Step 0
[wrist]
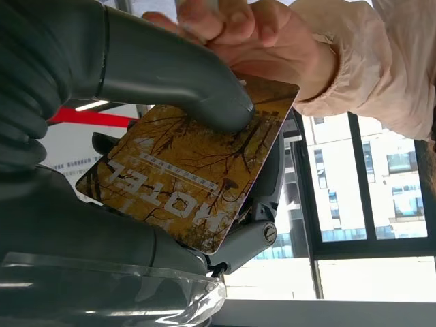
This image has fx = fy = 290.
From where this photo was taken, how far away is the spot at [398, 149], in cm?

Approx. 294 centimeters.

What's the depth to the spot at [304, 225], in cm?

Approx. 336 centimeters.

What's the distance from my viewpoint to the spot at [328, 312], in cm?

Approx. 269 centimeters.

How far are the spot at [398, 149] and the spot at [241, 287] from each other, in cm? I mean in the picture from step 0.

Approx. 257 centimeters.

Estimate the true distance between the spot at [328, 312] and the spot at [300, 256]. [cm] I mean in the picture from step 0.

Approx. 85 centimeters.

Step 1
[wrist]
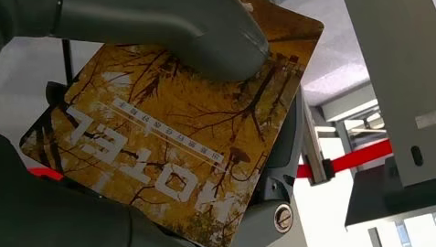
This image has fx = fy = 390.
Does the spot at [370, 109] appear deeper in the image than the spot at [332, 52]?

Yes.

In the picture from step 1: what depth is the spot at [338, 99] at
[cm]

Approx. 348 centimeters.

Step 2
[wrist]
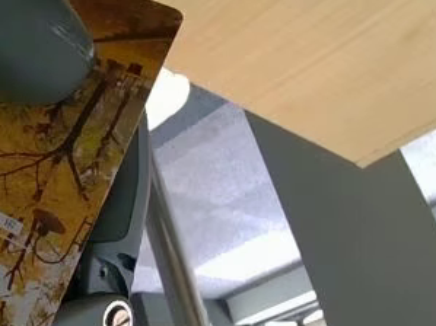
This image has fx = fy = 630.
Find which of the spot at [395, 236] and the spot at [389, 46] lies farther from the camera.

The spot at [395, 236].

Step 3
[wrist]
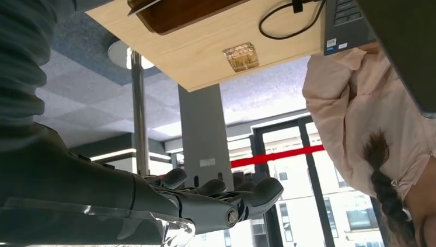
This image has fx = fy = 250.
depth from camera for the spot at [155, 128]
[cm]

Approx. 316 centimeters.

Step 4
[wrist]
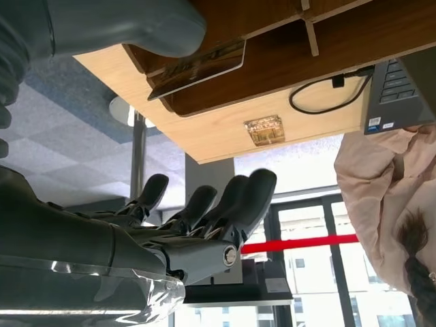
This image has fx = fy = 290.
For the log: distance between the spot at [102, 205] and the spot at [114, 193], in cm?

Approx. 36 centimeters.

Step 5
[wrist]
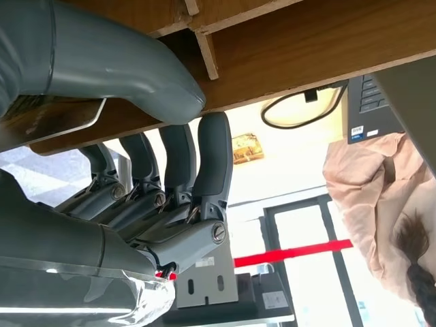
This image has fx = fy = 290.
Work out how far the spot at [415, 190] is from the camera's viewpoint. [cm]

Approx. 72 centimeters.

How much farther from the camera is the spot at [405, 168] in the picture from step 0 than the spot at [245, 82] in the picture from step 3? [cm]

63 centimeters.

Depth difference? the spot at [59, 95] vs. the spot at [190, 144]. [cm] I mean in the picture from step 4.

Approx. 98 centimeters.

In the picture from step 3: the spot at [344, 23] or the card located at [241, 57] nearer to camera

The spot at [344, 23].

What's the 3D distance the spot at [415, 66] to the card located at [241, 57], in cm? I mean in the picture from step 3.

Approx. 35 centimeters.

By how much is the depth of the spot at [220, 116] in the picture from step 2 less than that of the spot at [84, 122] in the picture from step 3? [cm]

80 centimeters.

